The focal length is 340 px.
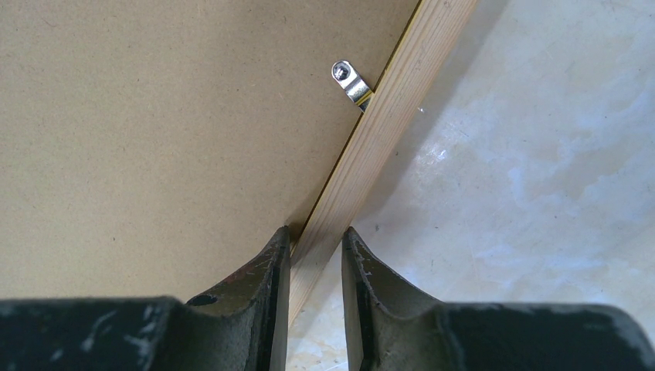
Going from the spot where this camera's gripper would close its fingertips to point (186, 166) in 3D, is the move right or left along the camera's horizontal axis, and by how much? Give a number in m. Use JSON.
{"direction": "left", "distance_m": 0.058}

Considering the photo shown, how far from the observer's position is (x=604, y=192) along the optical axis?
13.3 cm

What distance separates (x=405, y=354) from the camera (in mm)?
52

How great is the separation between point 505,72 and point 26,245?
246 mm

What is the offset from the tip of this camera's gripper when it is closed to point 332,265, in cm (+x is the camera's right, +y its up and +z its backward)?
(0.6, -1.8, -1.5)

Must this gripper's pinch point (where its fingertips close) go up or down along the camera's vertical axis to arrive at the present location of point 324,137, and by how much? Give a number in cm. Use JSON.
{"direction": "up", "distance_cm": 4.1}

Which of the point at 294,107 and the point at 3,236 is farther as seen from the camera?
the point at 3,236

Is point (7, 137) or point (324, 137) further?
point (7, 137)

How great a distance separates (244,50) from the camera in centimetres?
12.4

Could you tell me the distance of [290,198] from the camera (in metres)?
0.146

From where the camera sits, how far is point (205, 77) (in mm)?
130

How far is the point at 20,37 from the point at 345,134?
0.138 meters

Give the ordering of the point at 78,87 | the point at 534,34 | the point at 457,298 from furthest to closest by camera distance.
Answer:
the point at 457,298 > the point at 78,87 > the point at 534,34

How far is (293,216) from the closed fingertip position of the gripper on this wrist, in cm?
1.4

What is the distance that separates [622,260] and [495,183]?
67 millimetres

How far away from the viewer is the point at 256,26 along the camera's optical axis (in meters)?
0.120

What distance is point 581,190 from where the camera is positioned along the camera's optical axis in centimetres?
13.4

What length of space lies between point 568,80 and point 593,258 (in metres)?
0.079

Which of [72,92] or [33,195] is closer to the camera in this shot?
[72,92]

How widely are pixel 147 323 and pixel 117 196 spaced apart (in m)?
0.150

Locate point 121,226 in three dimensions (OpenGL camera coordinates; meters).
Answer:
(-0.102, -0.019, -0.164)

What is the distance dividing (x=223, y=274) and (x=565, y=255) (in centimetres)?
15.9

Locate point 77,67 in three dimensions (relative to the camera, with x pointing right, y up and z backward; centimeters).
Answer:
(-10.3, 4.9, -13.6)

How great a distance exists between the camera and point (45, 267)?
183mm

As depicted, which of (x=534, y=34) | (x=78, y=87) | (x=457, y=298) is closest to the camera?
(x=534, y=34)

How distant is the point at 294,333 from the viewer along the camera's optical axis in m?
0.185

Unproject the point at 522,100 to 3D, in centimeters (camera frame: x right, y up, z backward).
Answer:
(7.3, 3.3, -12.4)
